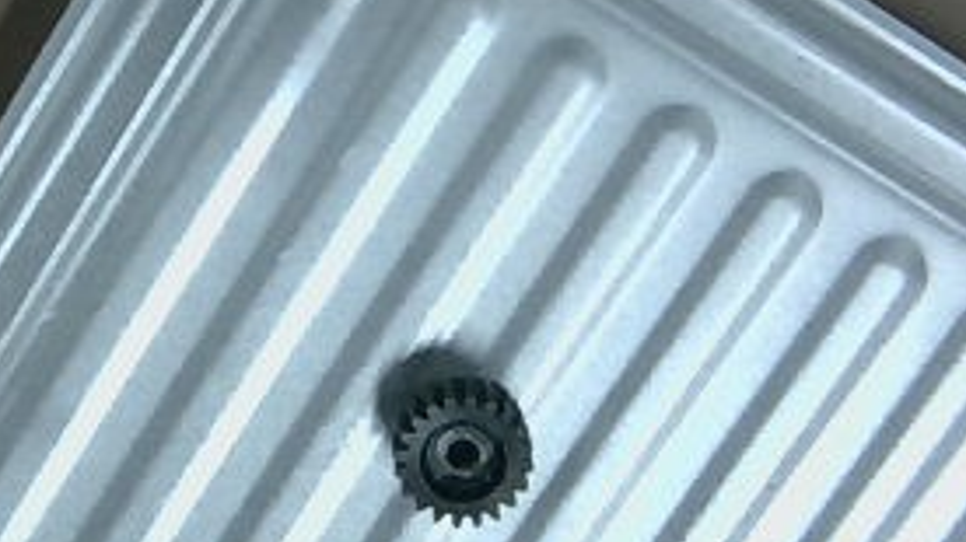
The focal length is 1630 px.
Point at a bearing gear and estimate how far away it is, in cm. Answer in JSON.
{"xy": [456, 435], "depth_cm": 25.0}
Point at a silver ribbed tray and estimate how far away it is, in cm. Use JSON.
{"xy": [918, 417], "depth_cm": 26.0}
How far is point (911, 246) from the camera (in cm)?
25.5
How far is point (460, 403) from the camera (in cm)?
24.8
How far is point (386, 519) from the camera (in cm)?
26.2
